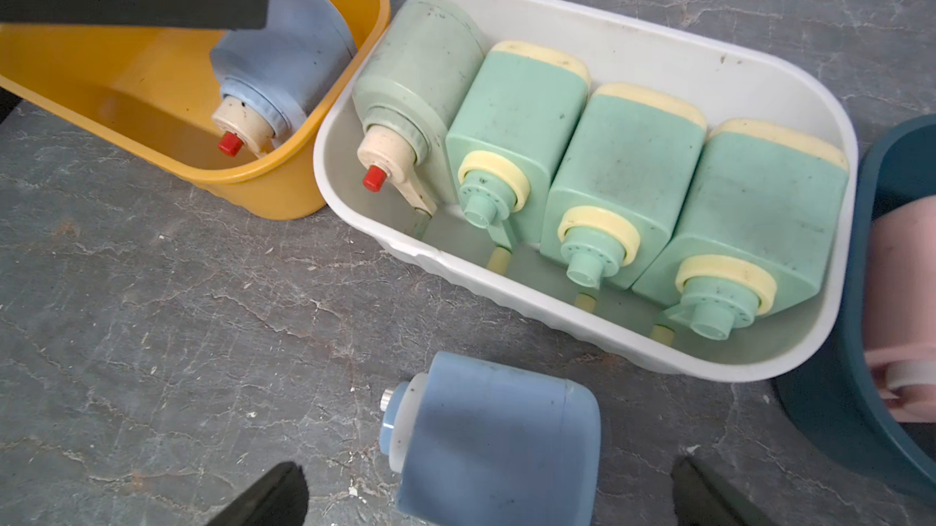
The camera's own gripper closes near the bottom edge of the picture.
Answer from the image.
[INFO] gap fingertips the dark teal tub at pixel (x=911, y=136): 25.0cm
